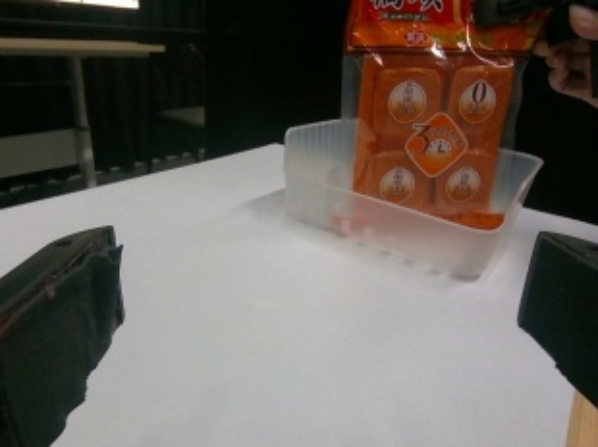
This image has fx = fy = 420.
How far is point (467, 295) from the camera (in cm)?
34.6
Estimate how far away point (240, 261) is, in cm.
37.3
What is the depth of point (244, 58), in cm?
149.9
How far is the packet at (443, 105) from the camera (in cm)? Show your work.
Actual size ≈ 16.8 cm
Endpoints: (343, 84), (513, 120)
Apparent size = sqrt((513 - 343)^2 + (120 - 84)^2) = 174 px
Distance from the camera = focal length * actual size / apparent size = 420 * 16.8 / 174 = 40.6 cm
